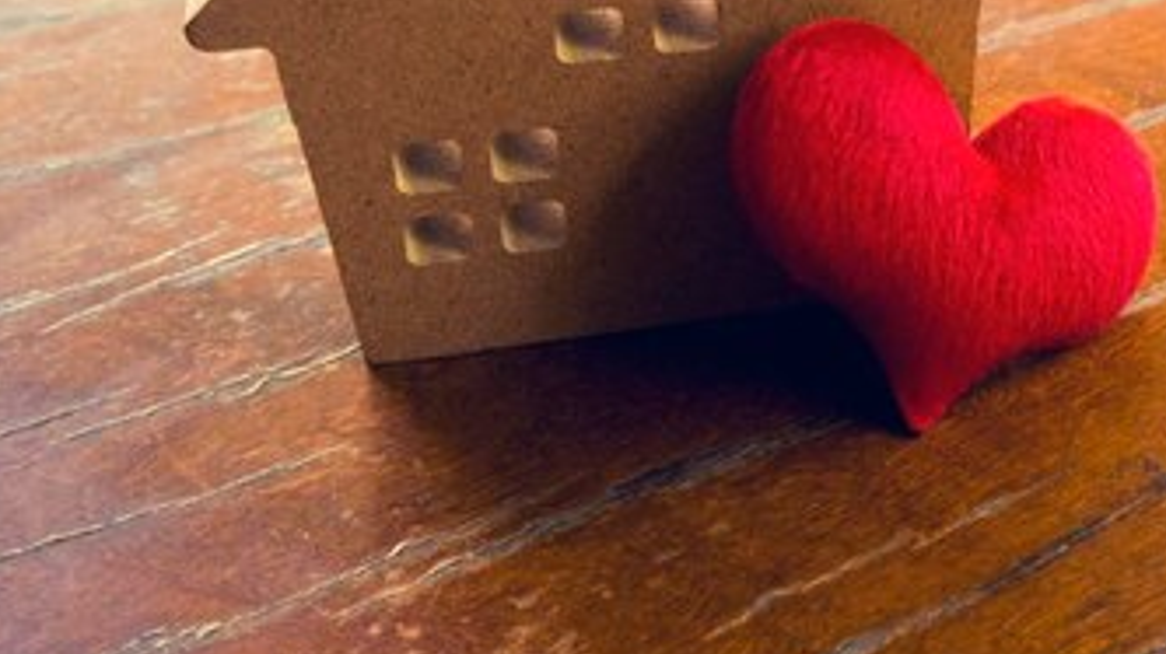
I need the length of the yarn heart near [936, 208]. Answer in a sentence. From one end to the other, the yarn heart near [936, 208] is roughly 1.9 inches.
